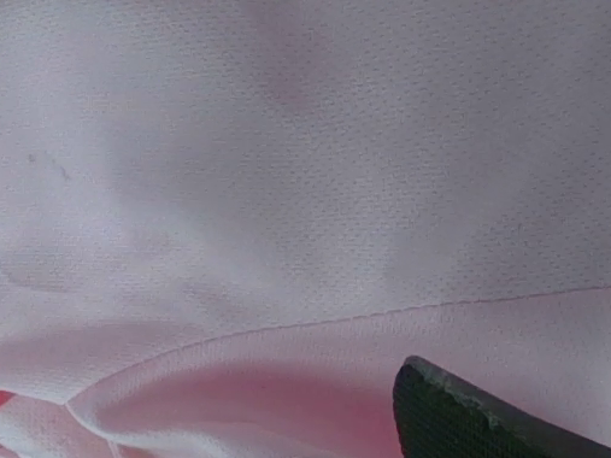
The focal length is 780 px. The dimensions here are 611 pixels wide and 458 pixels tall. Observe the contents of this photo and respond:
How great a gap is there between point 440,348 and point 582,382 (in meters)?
0.03

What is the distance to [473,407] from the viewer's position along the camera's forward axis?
0.12m

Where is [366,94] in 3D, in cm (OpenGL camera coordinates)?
(1.2, 2.8, -16.8)

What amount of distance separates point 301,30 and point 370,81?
0.69 inches

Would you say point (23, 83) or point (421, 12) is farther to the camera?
point (23, 83)

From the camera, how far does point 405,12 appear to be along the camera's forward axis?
160 mm

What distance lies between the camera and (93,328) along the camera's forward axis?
21.4 centimetres

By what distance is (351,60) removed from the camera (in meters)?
0.17

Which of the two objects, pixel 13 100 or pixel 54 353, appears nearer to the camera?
pixel 13 100

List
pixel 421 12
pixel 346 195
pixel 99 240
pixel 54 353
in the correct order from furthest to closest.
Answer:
pixel 54 353, pixel 99 240, pixel 346 195, pixel 421 12

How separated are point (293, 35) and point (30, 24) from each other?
6.2 centimetres

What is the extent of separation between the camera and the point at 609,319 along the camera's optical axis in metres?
0.18

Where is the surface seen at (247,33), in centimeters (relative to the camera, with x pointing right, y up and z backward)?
(-1.3, 4.1, -16.7)

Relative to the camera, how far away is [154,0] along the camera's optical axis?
16.8 cm

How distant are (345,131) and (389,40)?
21mm

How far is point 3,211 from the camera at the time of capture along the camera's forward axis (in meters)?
0.20

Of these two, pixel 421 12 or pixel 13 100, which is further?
pixel 13 100

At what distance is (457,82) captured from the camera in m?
0.16

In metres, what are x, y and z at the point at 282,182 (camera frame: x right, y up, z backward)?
(-0.006, 0.011, -0.182)

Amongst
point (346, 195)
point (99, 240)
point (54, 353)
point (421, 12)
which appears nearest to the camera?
point (421, 12)

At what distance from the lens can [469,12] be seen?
0.16 m

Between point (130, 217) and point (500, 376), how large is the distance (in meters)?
0.10

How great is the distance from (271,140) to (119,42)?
1.61 inches
